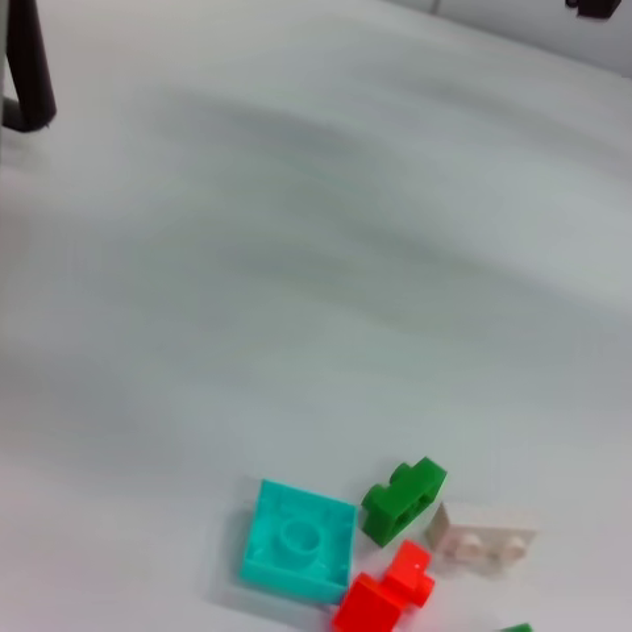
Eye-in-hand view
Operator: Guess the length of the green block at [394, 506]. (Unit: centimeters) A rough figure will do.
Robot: 3
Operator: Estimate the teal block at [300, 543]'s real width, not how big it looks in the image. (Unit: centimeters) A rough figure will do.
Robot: 3
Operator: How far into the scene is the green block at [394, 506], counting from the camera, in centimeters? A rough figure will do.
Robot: 26
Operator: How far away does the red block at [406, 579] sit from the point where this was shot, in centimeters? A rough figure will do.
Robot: 23
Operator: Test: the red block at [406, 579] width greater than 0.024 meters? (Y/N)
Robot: N
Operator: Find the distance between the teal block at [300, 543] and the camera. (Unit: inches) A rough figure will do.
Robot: 10
